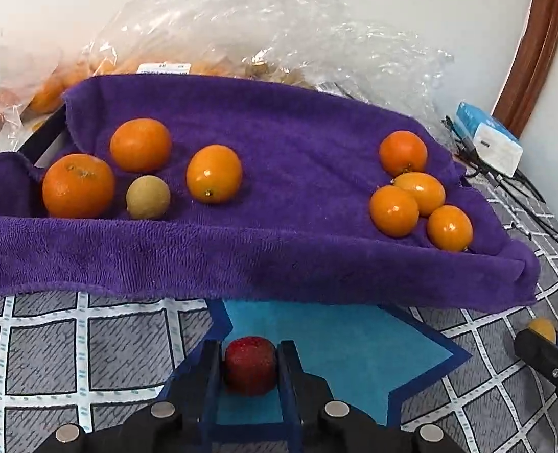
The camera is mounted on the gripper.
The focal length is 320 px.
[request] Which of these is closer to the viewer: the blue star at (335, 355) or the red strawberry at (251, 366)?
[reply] the red strawberry
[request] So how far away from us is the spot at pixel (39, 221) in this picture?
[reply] 0.099 m
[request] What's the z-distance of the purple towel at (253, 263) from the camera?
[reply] 0.124 m
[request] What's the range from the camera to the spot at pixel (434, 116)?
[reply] 0.400 m
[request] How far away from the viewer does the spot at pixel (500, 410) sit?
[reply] 0.120 m
